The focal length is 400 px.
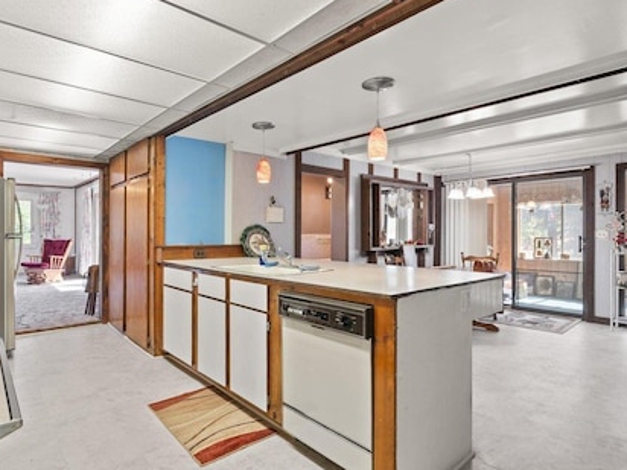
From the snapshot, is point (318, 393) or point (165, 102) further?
point (165, 102)

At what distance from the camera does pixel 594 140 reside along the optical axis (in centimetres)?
483

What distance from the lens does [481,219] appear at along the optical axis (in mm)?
7369

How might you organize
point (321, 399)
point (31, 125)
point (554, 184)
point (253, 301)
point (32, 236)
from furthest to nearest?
point (32, 236) > point (554, 184) > point (31, 125) > point (253, 301) > point (321, 399)

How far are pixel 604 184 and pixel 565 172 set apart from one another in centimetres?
49

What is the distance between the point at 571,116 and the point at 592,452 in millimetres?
2776

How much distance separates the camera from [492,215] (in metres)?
7.75

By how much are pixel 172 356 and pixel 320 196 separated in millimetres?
3725

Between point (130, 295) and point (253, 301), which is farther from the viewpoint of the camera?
point (130, 295)

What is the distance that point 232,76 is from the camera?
8.23 feet

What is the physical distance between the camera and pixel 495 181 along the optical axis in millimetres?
6659

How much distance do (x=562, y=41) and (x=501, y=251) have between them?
5949mm

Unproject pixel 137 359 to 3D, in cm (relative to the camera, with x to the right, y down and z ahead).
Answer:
(-172, 121, 367)

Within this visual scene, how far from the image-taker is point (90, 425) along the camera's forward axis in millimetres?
2367

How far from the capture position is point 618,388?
3315 mm

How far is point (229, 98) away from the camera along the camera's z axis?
288 centimetres

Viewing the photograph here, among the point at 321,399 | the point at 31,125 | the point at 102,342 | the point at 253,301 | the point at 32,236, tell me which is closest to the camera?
the point at 321,399

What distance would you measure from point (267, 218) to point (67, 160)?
2.69m

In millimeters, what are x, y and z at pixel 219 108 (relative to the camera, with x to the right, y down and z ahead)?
(-749, -986, 3031)

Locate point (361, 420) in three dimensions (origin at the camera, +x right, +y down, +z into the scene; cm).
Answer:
(21, 88, 190)

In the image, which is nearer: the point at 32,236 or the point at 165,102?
the point at 165,102

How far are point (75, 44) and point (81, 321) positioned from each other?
4106 mm

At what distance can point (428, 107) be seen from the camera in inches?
134
